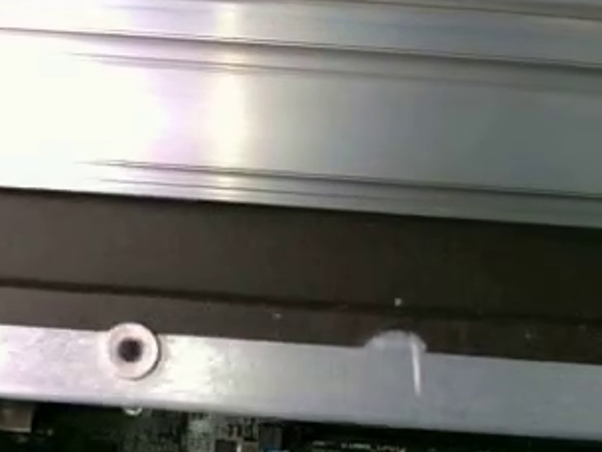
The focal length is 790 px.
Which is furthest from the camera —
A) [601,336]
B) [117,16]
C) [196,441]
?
[117,16]

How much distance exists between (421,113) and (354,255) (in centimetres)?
17.8

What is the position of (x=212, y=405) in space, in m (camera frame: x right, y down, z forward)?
(-0.008, 0.016, 0.070)

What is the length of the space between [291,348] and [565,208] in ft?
0.605

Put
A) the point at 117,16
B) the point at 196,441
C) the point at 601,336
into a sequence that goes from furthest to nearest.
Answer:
the point at 117,16 → the point at 196,441 → the point at 601,336

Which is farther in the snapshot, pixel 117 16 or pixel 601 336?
pixel 117 16

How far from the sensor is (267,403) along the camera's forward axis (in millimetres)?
69

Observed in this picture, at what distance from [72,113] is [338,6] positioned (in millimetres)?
88

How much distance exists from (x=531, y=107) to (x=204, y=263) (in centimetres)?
18.6

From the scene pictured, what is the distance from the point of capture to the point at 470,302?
66 millimetres

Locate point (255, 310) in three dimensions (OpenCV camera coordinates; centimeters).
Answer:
(-0.4, 0.7, 6.9)

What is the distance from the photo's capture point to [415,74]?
0.782 feet

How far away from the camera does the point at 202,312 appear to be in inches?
2.74

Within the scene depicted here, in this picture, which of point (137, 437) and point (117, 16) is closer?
point (137, 437)

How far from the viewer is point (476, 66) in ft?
0.772

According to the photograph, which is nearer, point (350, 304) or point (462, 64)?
point (350, 304)

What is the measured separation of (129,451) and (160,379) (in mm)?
165

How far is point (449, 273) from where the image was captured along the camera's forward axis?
0.066 meters

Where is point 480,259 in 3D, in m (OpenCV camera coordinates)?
(0.015, 0.003, 0.066)

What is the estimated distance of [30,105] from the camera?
0.840ft

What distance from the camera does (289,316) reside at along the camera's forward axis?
0.225ft

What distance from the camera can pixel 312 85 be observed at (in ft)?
0.798

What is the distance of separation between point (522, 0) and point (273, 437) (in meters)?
0.147
